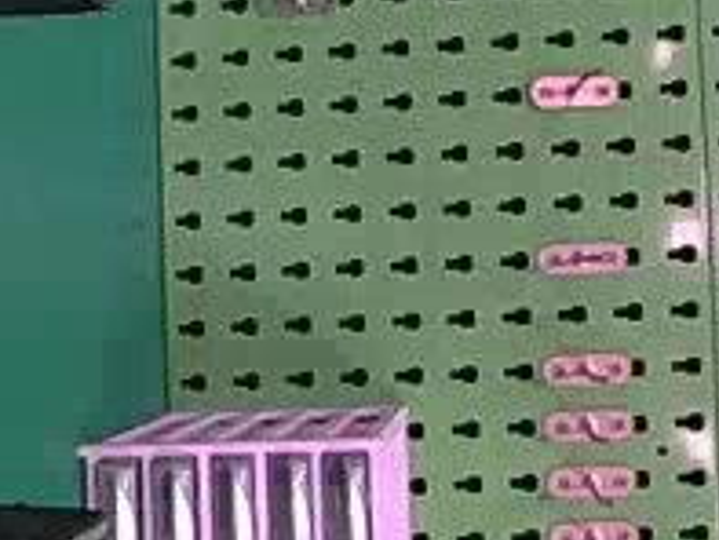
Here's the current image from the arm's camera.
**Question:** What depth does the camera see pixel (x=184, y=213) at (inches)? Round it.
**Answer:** 30 in

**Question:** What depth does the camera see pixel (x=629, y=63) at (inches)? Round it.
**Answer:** 27 in

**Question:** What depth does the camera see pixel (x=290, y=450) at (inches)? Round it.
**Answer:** 23 in

